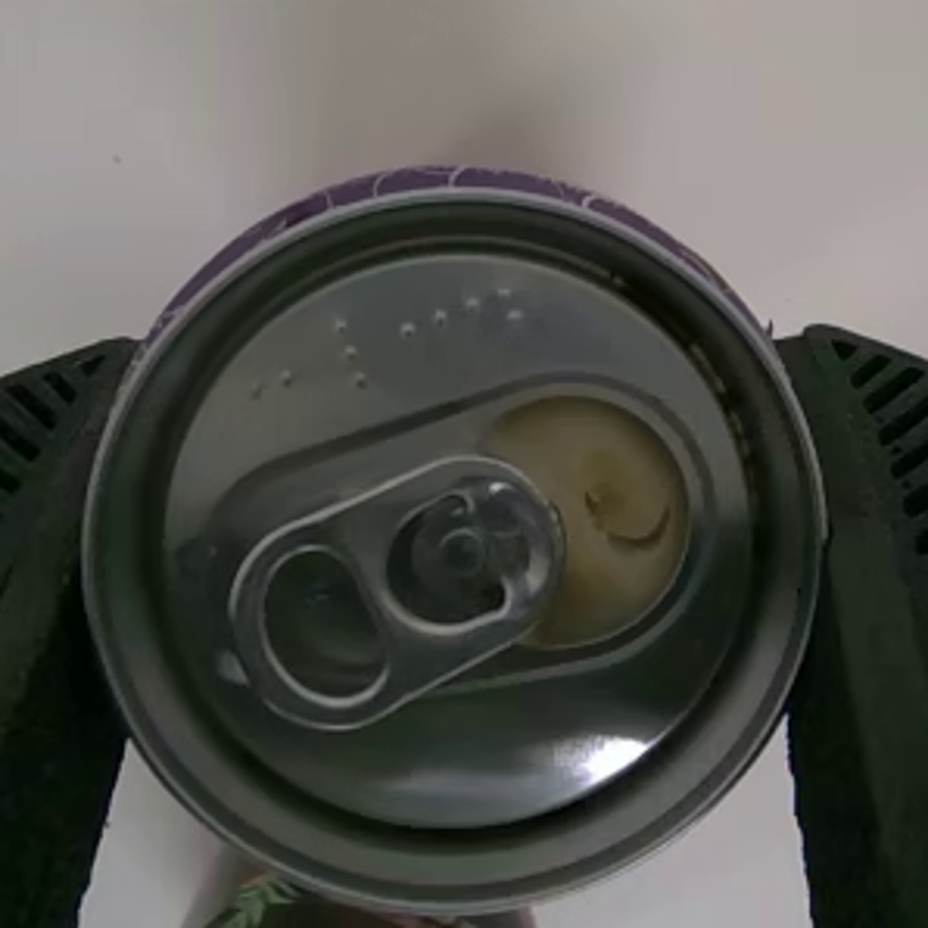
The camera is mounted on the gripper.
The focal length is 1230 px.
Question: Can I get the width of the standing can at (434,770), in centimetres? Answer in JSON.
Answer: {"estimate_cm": 5.4}

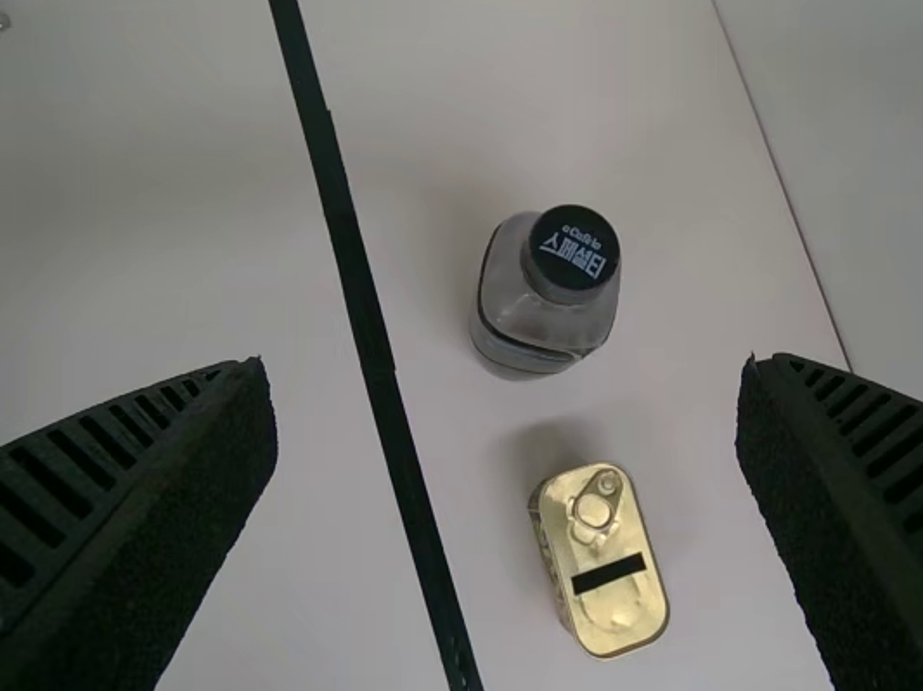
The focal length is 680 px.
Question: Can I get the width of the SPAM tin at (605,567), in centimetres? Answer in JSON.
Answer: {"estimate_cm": 5.7}

